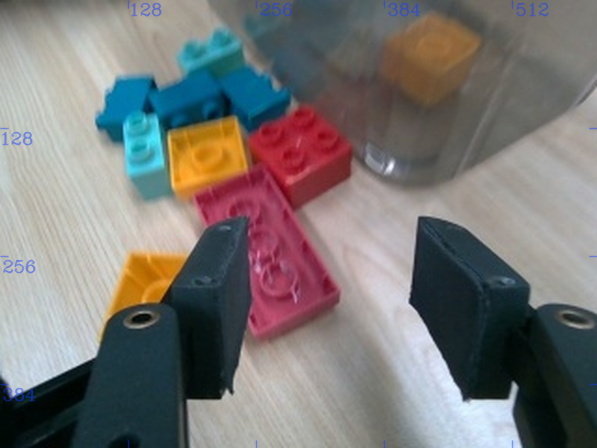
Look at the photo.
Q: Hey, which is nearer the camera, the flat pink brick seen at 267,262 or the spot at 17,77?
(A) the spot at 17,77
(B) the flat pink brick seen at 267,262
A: (B)
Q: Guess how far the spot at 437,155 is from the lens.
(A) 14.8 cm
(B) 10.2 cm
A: (A)
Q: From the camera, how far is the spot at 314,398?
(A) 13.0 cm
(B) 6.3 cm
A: (A)
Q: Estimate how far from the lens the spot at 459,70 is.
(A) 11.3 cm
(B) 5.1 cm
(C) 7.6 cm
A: (A)
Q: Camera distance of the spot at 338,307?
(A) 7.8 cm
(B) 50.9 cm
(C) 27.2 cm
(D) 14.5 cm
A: (D)
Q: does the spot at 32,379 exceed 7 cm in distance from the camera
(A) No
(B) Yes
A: (B)
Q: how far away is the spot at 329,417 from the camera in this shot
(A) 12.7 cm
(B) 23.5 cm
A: (A)
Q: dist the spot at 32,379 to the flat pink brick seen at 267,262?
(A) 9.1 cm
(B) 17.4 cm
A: (A)
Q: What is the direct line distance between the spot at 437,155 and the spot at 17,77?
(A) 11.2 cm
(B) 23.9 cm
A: (B)
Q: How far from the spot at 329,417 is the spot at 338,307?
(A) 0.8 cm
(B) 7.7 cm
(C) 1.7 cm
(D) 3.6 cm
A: (D)
